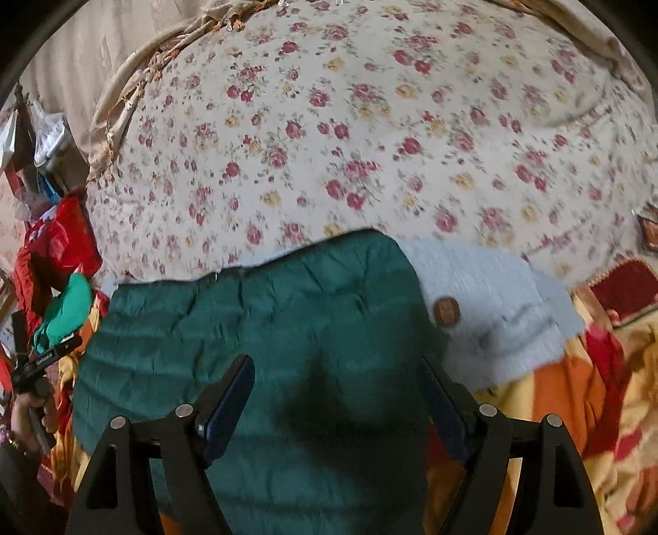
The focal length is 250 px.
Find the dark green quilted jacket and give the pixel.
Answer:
(263, 329)

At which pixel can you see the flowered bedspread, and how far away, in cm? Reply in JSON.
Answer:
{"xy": [370, 144], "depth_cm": 28.9}

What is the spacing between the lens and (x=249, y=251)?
0.364 m

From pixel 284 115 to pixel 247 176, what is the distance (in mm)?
107

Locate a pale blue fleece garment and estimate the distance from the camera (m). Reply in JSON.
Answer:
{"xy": [494, 296], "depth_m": 0.224}

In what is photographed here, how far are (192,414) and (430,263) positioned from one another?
0.267 metres

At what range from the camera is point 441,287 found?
25.3cm

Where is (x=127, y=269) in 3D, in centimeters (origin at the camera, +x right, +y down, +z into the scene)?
(-49.5, -5.3, 47.2)

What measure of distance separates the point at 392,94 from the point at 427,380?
343mm

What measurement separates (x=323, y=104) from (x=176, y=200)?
1.060 feet

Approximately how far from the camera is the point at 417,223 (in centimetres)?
29.3

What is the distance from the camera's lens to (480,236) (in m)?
0.272

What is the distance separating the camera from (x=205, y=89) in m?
0.291

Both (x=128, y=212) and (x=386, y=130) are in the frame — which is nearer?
(x=386, y=130)

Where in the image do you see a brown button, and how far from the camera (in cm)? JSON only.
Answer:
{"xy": [447, 311], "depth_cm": 23.7}

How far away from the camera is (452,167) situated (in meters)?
0.272

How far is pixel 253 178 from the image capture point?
1.108ft

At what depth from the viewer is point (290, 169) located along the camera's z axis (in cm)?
32.2

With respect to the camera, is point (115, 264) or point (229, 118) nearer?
point (229, 118)

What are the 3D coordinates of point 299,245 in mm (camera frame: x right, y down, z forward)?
(-43, -62, 340)

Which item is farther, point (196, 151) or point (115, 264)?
point (115, 264)
